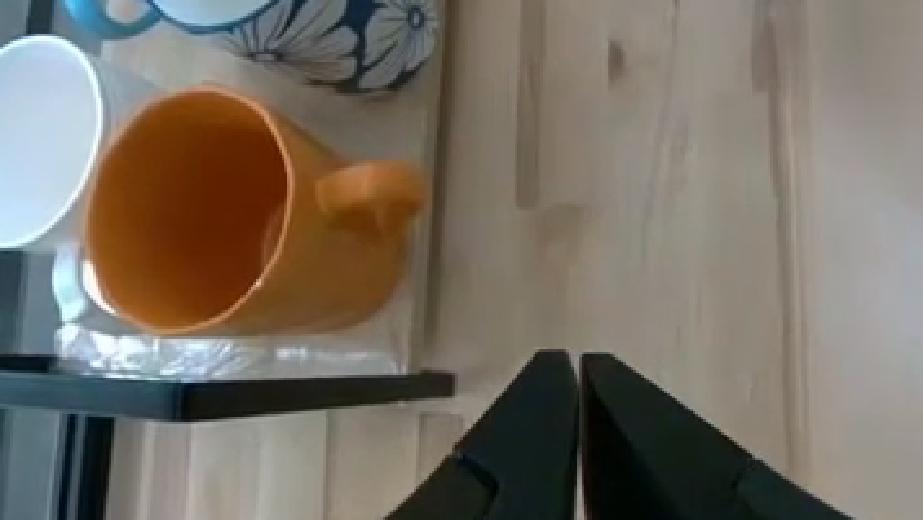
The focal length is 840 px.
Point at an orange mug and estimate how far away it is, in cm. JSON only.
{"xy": [241, 231], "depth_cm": 35.8}
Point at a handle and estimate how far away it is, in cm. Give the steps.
Pixel: (373, 192)
Edge pixels: (319, 200), (425, 200)
Span in pixels = 425 - 319 = 106 px
True span ~ 3.6 cm
Depth = focal length * true span / span in pixels = 840 * 3.6 / 106 = 28.5 cm
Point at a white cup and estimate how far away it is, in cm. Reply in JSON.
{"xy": [45, 102], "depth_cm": 32.6}
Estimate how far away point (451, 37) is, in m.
0.422
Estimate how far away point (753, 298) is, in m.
0.350
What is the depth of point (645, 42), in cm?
38.5
